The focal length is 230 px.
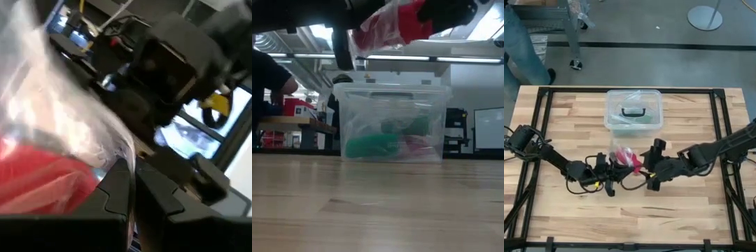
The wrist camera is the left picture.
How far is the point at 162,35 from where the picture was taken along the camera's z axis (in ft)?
0.526

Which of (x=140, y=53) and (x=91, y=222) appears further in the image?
(x=140, y=53)

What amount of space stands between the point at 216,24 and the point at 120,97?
0.354 feet

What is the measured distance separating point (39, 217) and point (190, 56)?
14.8cm

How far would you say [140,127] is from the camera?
0.186m

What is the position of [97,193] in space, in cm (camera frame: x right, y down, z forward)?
(-0.9, 2.0, 6.8)

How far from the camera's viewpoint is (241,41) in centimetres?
19.5

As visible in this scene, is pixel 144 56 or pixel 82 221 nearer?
pixel 82 221

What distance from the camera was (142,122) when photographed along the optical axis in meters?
0.185

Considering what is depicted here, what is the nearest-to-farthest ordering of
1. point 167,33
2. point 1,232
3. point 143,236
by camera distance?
point 1,232 < point 143,236 < point 167,33

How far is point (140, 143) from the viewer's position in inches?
7.19

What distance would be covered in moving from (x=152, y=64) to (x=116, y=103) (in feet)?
0.145

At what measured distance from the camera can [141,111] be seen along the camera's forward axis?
7.22 inches

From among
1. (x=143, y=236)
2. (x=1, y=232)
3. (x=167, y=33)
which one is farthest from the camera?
(x=167, y=33)

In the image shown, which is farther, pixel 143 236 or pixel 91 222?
pixel 143 236

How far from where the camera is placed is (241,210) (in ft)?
6.062

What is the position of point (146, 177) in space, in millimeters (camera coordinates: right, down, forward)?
(7, 18, 81)

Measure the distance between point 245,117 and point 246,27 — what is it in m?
0.421

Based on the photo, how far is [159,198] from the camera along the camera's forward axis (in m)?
0.065

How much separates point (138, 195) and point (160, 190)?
0.015 m

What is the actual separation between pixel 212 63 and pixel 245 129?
45.3 centimetres

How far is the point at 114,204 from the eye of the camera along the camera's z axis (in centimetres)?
6.1

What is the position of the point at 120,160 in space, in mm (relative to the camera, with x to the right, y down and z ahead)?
(-3, 15, 99)
